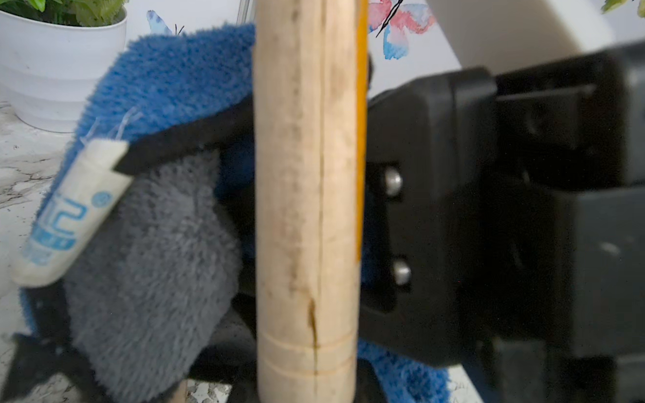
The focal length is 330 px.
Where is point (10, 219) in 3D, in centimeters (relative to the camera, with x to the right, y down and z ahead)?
(-25.4, 1.4, 24.5)

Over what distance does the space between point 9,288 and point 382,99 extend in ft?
0.939

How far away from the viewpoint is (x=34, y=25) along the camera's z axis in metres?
0.242

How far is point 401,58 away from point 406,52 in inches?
0.46

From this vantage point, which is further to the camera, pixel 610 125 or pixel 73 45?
pixel 73 45

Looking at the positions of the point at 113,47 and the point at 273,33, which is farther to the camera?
the point at 113,47

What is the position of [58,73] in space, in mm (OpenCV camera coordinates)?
(-243, -110, 277)

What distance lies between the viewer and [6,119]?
309mm

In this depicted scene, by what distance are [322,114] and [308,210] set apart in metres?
0.015

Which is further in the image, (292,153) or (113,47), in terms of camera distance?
(113,47)

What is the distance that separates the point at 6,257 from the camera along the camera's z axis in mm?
226

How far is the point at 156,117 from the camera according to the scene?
0.206ft

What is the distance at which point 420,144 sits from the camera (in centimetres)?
6.2

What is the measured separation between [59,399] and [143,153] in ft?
0.703

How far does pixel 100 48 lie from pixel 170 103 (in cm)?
30.7

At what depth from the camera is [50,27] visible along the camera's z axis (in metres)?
0.247

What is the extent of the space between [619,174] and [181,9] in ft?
2.226

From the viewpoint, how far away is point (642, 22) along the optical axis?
17.32 inches

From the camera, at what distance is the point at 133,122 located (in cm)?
6.1

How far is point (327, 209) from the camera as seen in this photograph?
0.055 m

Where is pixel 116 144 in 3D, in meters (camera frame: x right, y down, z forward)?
(-0.039, -0.010, 0.059)
